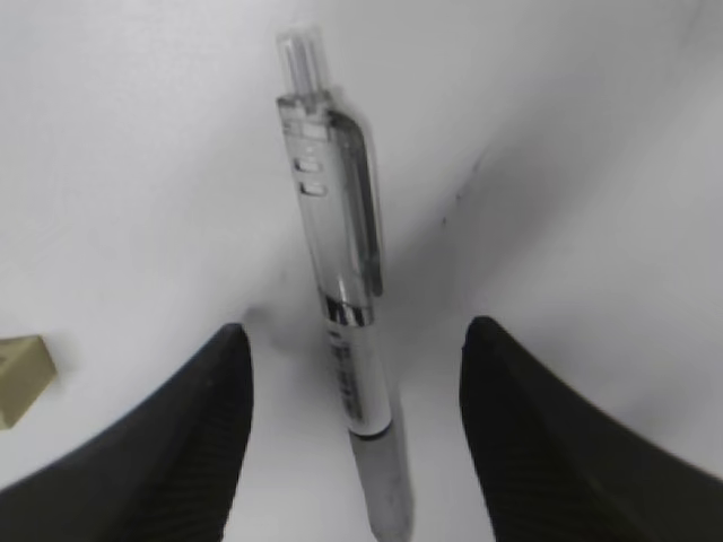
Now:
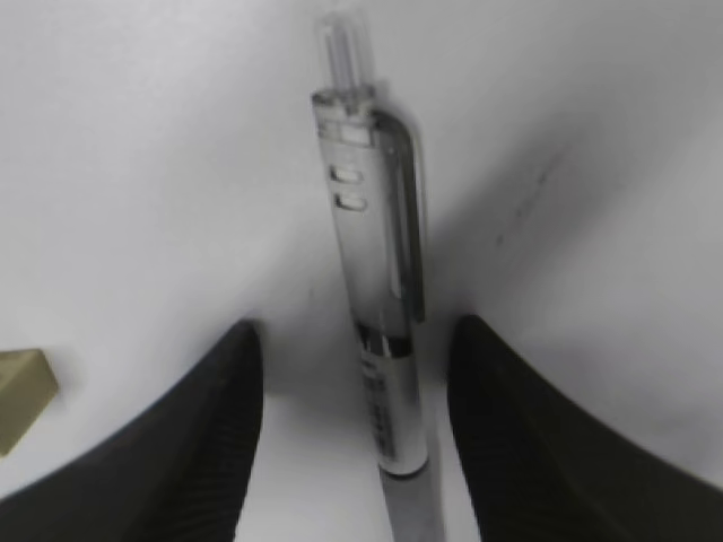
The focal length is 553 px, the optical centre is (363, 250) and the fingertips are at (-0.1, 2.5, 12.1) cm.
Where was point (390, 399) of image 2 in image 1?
[355, 365]
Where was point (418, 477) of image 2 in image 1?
[383, 437]
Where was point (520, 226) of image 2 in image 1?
[460, 209]
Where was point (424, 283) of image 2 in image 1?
[380, 262]
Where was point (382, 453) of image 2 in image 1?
[350, 416]
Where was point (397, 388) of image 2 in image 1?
[360, 355]
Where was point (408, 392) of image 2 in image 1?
[371, 358]
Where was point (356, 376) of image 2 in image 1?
[325, 345]
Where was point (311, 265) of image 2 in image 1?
[281, 247]
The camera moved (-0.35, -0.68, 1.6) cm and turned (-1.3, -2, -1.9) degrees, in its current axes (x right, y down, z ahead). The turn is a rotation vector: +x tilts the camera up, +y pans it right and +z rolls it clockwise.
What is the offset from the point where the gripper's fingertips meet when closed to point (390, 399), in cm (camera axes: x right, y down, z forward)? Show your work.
Match in image 1: (355, 365)
Lens distortion: small
Corrected for the turn = (355, 365) rotated by (1.3, 2, 1.9) degrees = (371, 352)
Shift in y = 352 − 399 = -47 px
Pixels from centre = 352 − 250 = 102 px
Depth = (focal length × move down − pixels from centre × move ahead) / shift = (553 × (-0.68) − 102 × 1.6) / (-47) = (-376.04 − 163.2) / (-47) = -539.24 / (-47) = 11.5 cm
Right of the camera = (x − centre x) × depth / focal length = (390 − 363) × 11.5 / 553 = 0.6 cm
Down from the camera = (y − centre y) × depth / focal length = (399 − 250) × 11.5 / 553 = 3.1 cm
Offset = (right, down, depth) − fingertips = (0.6, 3.1, 11.5) − (-0.1, 2.5, 12.1) = (0.7, 0.6, -0.6) cm
Between the fingers? yes
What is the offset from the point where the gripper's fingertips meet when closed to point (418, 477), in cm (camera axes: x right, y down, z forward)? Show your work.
Match in image 1: (383, 437)
Lens distortion: small
Corrected for the turn = (383, 437) rotated by (1.3, 2, 1.9) degrees = (396, 424)
Shift in y = 424 − 477 = -53 px
Pixels from centre = 424 − 250 = 174 px
Depth = (focal length × move down − pixels from centre × move ahead) / shift = (553 × (-0.68) − 174 × 1.6) / (-53) = (-376.04 − 278.4) / (-53) = -654.44 / (-53) = 12.3 cm
Right of the camera = (x − centre x) × depth / focal length = (418 − 363) × 12.3 / 553 = 1.2 cm
Down from the camera = (y − centre y) × depth / focal length = (477 − 250) × 12.3 / 553 = 5.0 cm
Offset = (right, down, depth) − fingertips = (1.2, 5.0, 12.3) − (-0.1, 2.5, 12.1) = (1.3, 2.5, 0.2) cm
Between the fingers? no
